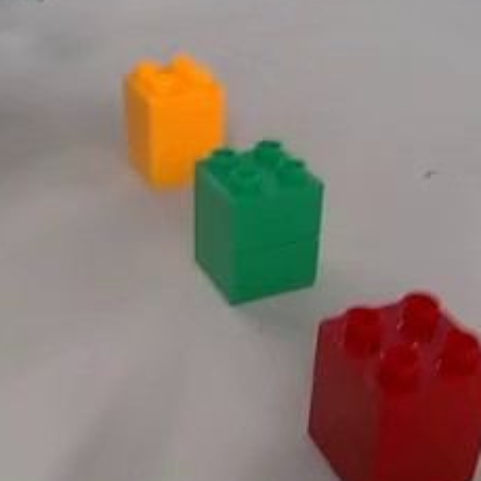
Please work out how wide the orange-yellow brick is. 3.8 centimetres
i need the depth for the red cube 17.8 centimetres
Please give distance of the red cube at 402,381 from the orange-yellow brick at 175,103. 16.9 centimetres
